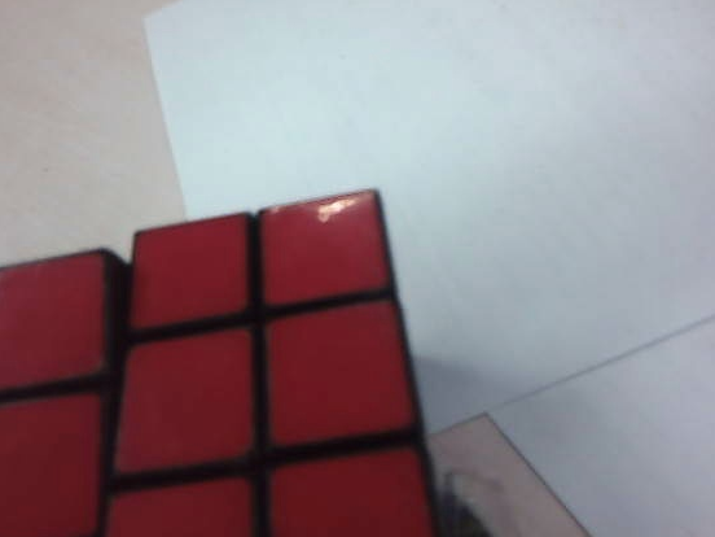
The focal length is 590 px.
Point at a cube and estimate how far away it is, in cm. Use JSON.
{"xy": [351, 516], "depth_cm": 6.5}
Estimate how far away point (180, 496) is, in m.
0.068
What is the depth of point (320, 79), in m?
0.194
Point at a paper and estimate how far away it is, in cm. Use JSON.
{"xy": [530, 114], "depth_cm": 15.8}
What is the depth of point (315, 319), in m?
0.076
